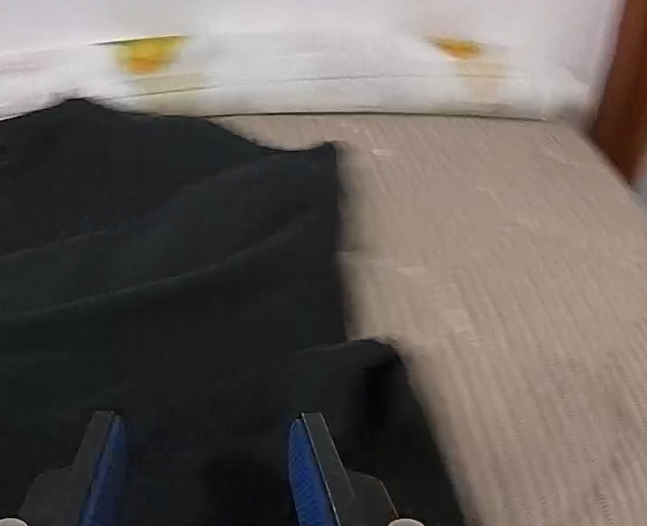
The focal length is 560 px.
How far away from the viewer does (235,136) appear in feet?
1.15

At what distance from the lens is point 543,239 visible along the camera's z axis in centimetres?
34.5

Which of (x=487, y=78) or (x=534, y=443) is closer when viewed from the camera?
(x=534, y=443)

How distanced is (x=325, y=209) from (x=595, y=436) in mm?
185

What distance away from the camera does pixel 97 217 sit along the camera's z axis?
289 mm

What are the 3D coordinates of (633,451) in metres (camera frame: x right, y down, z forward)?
(0.156, 0.087, 0.230)

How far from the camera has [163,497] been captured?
0.584 feet

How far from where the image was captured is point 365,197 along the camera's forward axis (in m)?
0.35

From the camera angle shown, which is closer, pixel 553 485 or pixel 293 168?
pixel 553 485

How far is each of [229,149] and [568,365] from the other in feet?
0.77

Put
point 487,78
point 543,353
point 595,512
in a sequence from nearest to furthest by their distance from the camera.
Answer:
point 595,512 < point 543,353 < point 487,78

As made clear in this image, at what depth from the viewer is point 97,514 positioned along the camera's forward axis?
7.9cm

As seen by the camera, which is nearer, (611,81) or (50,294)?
(50,294)

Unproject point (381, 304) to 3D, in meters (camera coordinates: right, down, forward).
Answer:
(0.030, 0.021, 0.286)

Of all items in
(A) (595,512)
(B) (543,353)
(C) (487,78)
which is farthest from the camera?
(C) (487,78)

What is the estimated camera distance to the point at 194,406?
208mm

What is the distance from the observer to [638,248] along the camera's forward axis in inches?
13.96

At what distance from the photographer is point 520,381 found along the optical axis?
25.9cm

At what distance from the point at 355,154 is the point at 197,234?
0.15 meters

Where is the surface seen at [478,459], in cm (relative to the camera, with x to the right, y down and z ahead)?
(7.0, 8.3, 22.4)

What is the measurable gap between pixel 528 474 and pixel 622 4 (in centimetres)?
46.0

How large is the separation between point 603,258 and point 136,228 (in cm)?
29.4

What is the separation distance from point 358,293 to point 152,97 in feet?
0.72
